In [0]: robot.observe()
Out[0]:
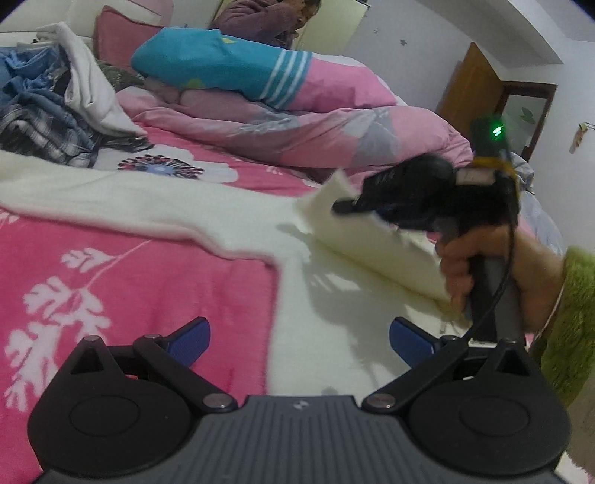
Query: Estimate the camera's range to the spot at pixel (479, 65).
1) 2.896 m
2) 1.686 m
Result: 2) 1.686 m
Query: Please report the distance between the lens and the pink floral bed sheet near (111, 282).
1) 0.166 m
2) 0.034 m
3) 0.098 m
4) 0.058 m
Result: 1) 0.166 m
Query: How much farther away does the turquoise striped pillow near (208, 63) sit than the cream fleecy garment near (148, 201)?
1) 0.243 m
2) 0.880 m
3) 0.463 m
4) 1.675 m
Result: 1) 0.243 m
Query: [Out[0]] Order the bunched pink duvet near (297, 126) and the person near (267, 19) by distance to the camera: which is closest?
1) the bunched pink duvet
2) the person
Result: 1) the bunched pink duvet
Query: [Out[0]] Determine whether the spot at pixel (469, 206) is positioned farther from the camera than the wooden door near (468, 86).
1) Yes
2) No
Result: 2) No
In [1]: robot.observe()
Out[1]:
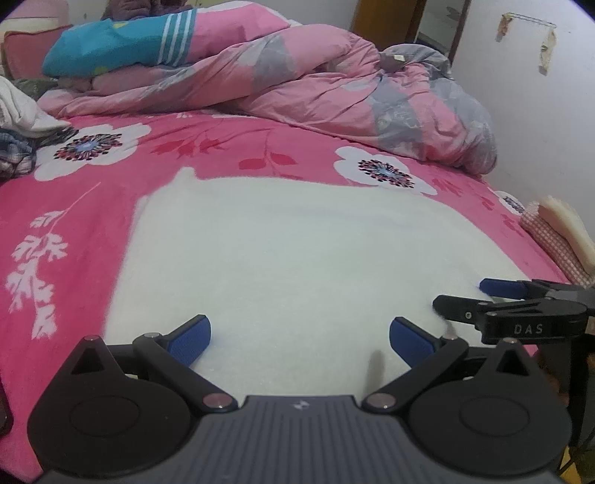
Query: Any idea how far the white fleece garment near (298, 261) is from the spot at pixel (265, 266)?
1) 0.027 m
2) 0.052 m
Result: 1) 0.027 m
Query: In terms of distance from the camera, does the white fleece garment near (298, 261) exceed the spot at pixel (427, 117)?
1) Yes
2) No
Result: 2) No
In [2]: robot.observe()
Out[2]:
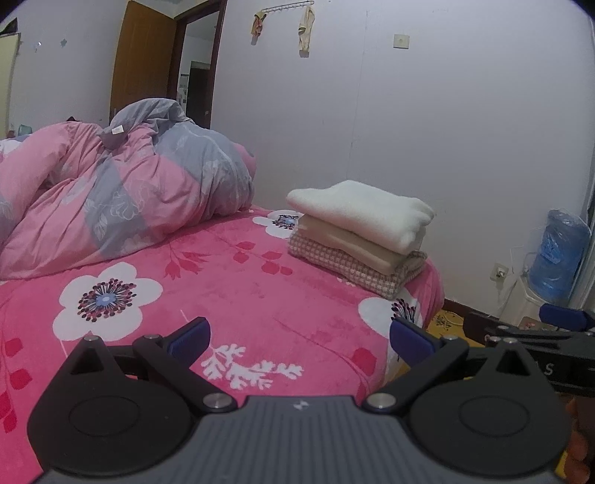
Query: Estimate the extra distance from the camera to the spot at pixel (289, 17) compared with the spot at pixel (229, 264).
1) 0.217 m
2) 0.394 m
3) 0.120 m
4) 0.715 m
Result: 4) 0.715 m
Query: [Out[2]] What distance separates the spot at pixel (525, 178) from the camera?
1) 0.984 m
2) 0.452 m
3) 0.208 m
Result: 1) 0.984 m
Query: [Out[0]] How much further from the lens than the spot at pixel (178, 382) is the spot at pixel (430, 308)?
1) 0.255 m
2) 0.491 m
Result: 1) 0.255 m
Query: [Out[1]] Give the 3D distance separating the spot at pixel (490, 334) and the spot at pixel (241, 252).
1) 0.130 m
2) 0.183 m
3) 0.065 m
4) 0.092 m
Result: 2) 0.183 m
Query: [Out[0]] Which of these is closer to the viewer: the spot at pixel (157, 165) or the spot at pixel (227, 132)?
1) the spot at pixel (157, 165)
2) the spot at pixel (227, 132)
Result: 1) the spot at pixel (157, 165)
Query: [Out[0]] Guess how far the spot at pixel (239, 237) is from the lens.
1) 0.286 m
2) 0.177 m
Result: 1) 0.286 m
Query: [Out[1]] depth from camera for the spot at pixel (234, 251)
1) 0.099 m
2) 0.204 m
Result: 2) 0.204 m
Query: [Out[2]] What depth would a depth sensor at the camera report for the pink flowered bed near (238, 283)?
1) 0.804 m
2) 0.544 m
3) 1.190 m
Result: 2) 0.544 m
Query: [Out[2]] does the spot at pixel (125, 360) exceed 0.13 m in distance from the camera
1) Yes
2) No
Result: 2) No
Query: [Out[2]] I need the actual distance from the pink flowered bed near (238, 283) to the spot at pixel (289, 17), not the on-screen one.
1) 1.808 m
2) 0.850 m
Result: 1) 1.808 m
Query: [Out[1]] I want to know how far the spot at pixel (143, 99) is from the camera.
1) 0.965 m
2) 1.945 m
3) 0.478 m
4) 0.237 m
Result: 3) 0.478 m
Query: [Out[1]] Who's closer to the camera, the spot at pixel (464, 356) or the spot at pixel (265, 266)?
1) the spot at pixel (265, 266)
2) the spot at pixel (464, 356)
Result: 2) the spot at pixel (464, 356)
